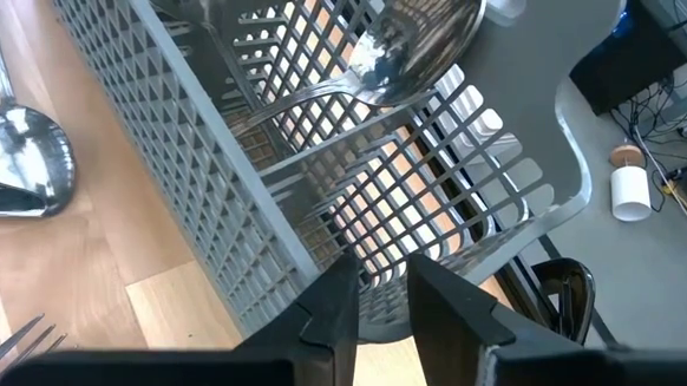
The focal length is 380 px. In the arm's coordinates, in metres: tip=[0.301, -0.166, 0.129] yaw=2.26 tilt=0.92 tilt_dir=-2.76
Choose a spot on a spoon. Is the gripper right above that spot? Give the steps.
Spoon: pixel (23, 148)
Spot straight below the gripper: (277, 347)
Gap right in the picture: about -0.148 m
Gap up in the picture: about 0.087 m
Picture right, in the arm's axes = (cos(yaw), sin(yaw)) = (cos(2.26), sin(2.26)) = (-0.636, 0.772)
Picture up, in the arm's axes = (-sin(yaw), cos(yaw)) = (-0.772, -0.636)
Move = gap right * picture right + gap up * picture up = -0.148 * (-0.636, 0.772) + 0.087 * (-0.772, -0.636) = (0.027, -0.170) m
Target = tip + move = (0.301, -0.166) + (0.027, -0.170) = (0.328, -0.336) m
Distance to move = sqrt(0.027^2 + (-0.170)^2) = 0.172 m
Lined up (within 0.02 m)? 0.172 >= 0.02, so no
